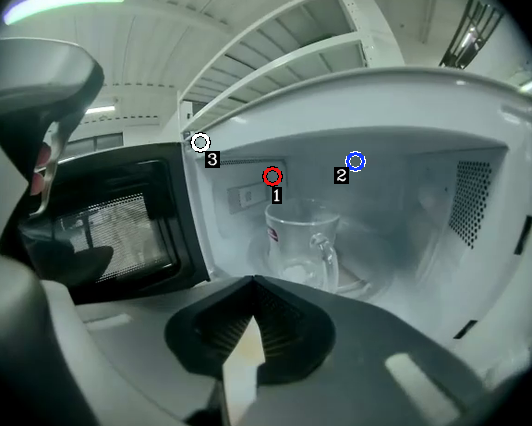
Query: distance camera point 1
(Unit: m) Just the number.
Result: 0.351
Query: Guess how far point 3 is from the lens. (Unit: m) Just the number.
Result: 0.150
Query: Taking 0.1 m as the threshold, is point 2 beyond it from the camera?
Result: Yes.
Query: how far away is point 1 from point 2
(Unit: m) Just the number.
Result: 0.199
